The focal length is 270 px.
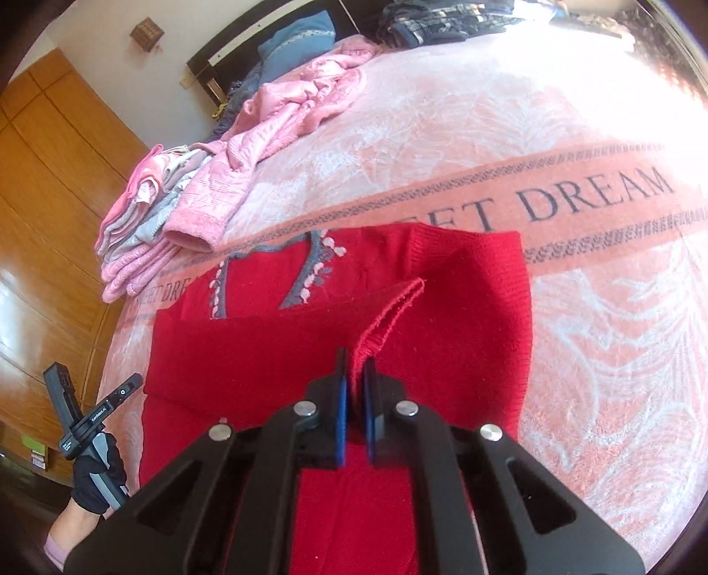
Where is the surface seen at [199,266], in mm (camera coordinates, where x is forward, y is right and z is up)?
(394, -253, 39)

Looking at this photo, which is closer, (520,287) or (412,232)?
(520,287)

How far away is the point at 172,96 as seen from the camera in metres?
1.209

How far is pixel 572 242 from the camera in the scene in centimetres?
15.5

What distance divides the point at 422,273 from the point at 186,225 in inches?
14.16

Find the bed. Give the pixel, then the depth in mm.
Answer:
(486,146), 248 mm

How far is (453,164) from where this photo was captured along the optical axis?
258 millimetres

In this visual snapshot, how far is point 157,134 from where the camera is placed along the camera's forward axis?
147.5cm

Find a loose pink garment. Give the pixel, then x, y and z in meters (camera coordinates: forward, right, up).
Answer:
(283, 132), at (0.509, -0.154, 0.347)

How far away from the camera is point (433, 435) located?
65 millimetres

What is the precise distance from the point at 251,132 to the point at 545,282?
0.596m

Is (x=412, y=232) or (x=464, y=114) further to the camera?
(x=464, y=114)

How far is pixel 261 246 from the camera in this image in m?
0.313

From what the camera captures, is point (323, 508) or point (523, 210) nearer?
point (323, 508)

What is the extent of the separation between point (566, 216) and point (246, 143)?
560 mm

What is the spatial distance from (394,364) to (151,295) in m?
0.539

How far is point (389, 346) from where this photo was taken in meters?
0.176

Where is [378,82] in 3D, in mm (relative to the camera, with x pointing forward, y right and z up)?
(507, 59, 498)

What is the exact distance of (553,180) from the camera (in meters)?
0.187

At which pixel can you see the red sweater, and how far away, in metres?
[275,354], 0.178 metres
